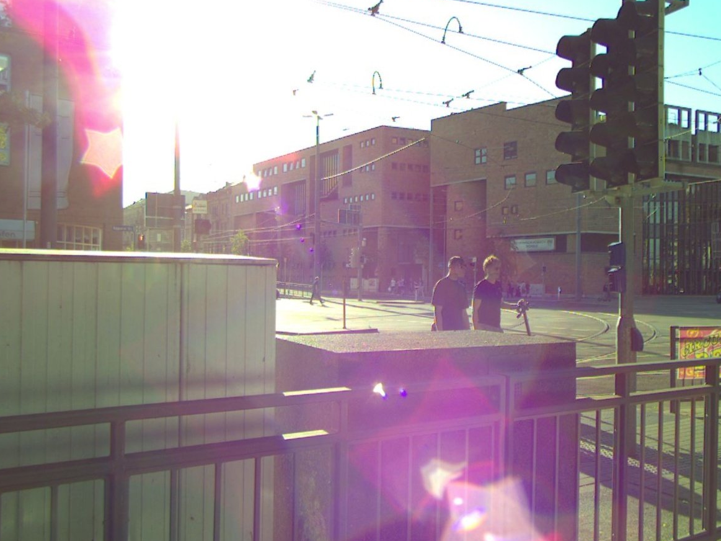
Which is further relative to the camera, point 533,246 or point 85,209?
point 533,246

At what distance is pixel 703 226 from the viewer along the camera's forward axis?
2647 inches

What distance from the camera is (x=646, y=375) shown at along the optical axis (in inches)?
398

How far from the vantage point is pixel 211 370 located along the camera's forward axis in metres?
9.68

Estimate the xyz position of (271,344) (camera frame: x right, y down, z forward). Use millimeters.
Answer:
(-2030, 1587, 13638)

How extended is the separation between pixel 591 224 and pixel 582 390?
2316 inches

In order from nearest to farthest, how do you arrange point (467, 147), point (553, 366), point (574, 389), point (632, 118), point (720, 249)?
point (632, 118)
point (574, 389)
point (553, 366)
point (720, 249)
point (467, 147)

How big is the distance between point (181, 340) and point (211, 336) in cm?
162

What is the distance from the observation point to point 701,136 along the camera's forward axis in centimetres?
7111

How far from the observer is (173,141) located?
104 ft

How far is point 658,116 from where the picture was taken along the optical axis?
4748mm

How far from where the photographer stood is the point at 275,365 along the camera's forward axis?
10.5 m

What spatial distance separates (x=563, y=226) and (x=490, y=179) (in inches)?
416

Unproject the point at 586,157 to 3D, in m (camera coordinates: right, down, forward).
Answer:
(1.88, -0.90, 5.23)

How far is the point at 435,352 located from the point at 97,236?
1011 inches

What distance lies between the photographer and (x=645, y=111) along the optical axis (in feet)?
15.3

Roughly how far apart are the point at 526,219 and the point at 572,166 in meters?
64.8

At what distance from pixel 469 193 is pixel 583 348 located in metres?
62.0

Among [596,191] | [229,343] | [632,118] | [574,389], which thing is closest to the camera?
[632,118]

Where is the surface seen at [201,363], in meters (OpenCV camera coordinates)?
(-2.78, 1.56, 10.51)

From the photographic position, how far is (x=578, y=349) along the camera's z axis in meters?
13.5

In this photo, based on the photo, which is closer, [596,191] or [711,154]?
[596,191]

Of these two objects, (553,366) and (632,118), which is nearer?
(632,118)
